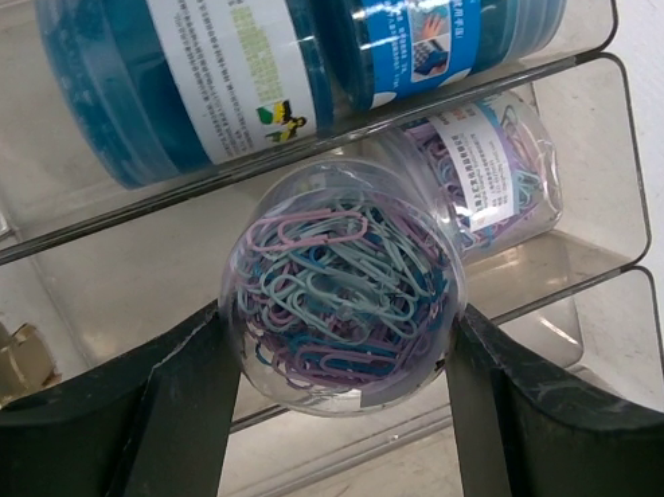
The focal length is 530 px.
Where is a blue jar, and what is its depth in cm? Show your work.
Location: (129, 97)
Opposite edges: (64, 95), (312, 23)
Span in the image = √((312 - 64)² + (95 - 23)²) = 258 px
Actual span ≈ 6.9 cm
Depth = focal length × actual span / span in the image = 530 × 6.9 / 258 = 14.2 cm
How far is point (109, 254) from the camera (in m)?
0.215
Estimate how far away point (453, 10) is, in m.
0.154
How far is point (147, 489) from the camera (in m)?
0.080
